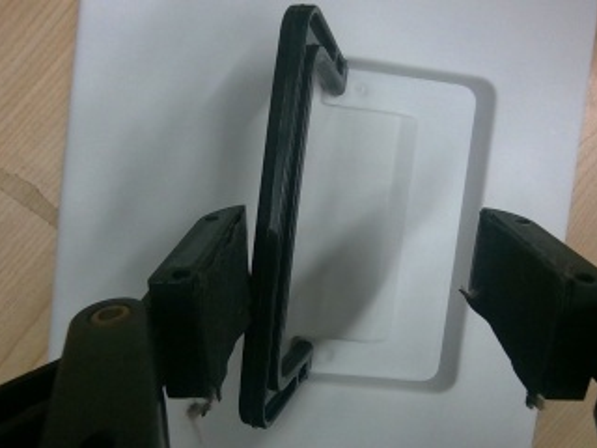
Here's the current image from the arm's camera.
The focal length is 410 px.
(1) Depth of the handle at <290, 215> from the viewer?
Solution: 3.6 inches
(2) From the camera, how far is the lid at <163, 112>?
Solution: 5.8 inches
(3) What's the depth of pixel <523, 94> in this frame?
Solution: 5.6 inches
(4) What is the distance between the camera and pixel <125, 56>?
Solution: 5.7 inches
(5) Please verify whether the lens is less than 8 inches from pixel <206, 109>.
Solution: yes
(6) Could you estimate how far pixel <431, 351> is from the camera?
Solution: 5.9 inches
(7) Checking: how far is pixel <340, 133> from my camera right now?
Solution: 5.8 inches
